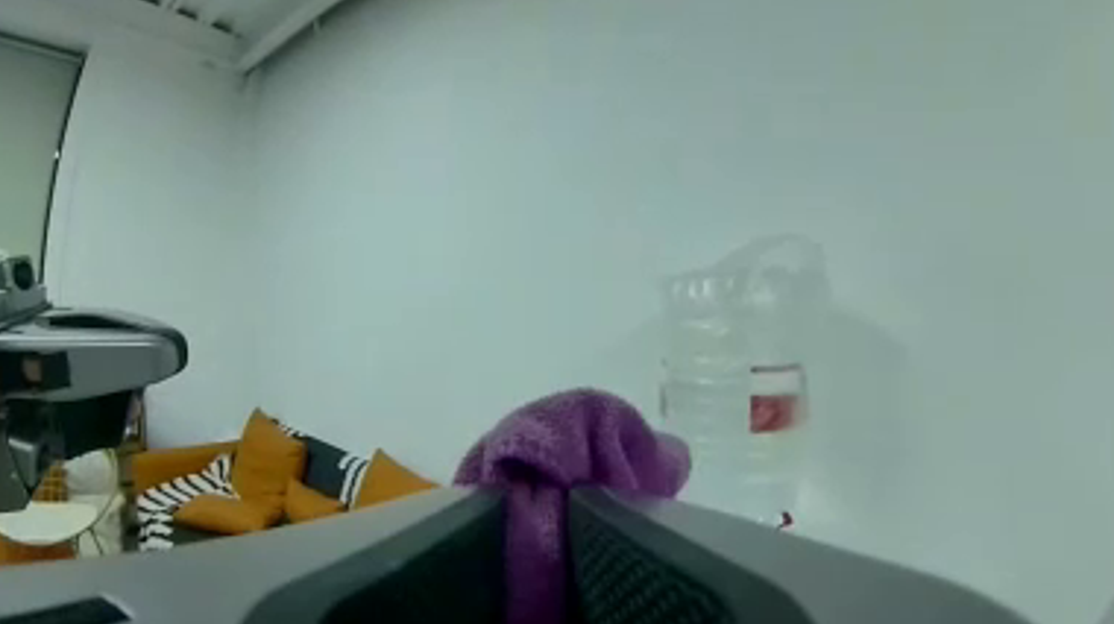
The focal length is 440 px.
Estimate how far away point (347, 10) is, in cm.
211.0
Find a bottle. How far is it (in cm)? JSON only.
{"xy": [740, 323], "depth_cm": 66.5}
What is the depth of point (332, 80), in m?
2.077
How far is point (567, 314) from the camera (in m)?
1.232
